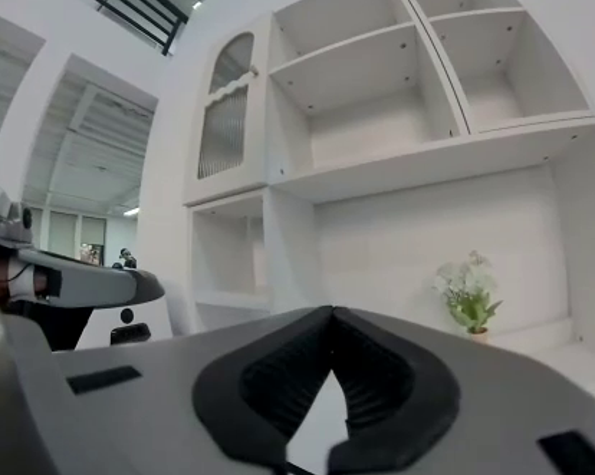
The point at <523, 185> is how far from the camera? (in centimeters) The point at <523, 185> lies at roughly 37.2 centimeters from the camera.
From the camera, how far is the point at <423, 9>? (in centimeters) The point at <423, 9> is at a depth of 41.1 centimeters.
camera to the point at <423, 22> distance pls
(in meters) The distance between the lens and the point at <423, 22> is 0.286 meters.
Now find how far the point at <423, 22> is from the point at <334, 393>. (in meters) In the real scene, the point at <334, 393> and the point at <423, 22> are separated by 0.906 meters, point to point.
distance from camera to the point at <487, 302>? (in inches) The point at <487, 302> has a depth from the camera of 12.6 inches.
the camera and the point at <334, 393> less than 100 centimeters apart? Yes.
